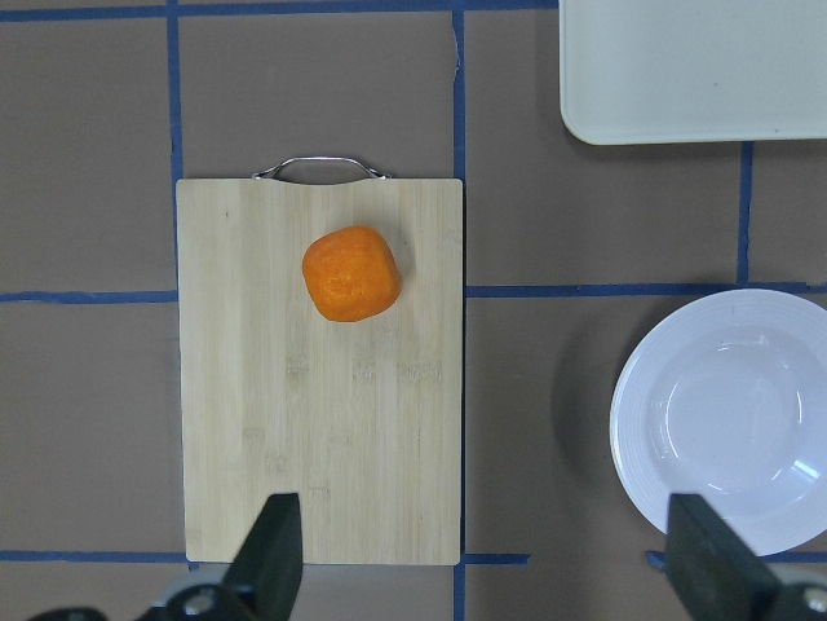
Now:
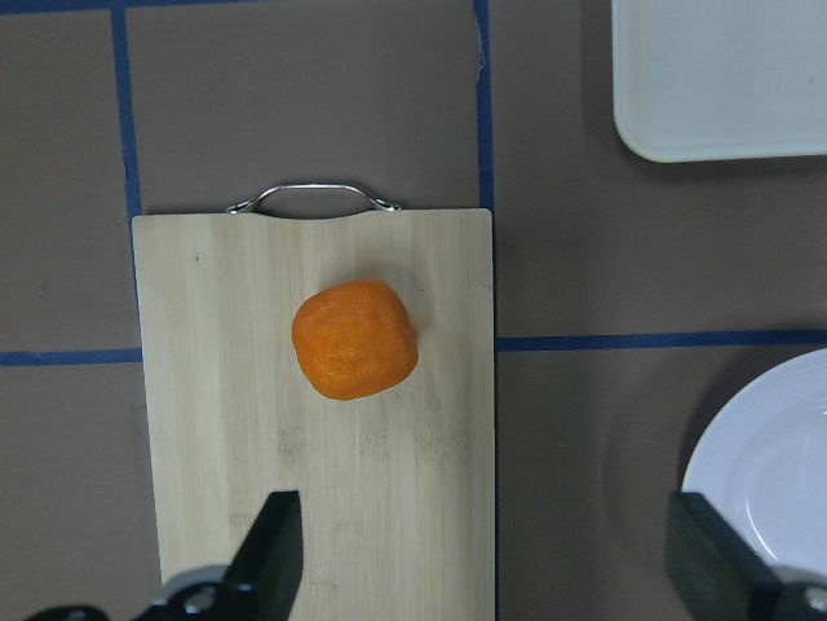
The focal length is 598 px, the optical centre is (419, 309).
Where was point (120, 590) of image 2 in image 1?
[152, 500]
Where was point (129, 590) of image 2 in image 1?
[159, 499]
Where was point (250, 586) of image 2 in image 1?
on the gripper
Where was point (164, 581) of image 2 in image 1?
[188, 489]
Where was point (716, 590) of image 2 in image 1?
on the gripper
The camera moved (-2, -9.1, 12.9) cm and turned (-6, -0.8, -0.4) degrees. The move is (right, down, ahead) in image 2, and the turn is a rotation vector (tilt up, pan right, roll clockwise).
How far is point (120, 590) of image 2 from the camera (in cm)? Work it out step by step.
Match in image 1: (152, 500)
Lens distortion: small
Corrected for the turn = (152, 500) rotated by (6, 0.8, 0.4) degrees = (168, 430)
Parallax in y = 430 - 590 = -160 px
Pixels from centre = 430 - 309 = 121 px
Depth = (focal length * move down - pixels from centre * move ahead) / parallax = (598 * (-9.1) - 121 * 12.9) / (-160) = (-5441.8 - 1560.9) / (-160) = -7002.7 / (-160) = 43.8 cm
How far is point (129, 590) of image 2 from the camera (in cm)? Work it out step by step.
Match in image 1: (159, 499)
Lens distortion: small
Corrected for the turn = (159, 499) rotated by (6, 0.8, 0.4) degrees = (175, 429)
Parallax in y = 429 - 590 = -161 px
Pixels from centre = 429 - 309 = 120 px
Depth = (focal length * move down - pixels from centre * move ahead) / parallax = (598 * (-9.1) - 120 * 12.9) / (-161) = (-5441.8 - 1548) / (-161) = -6989.8 / (-161) = 43.4 cm
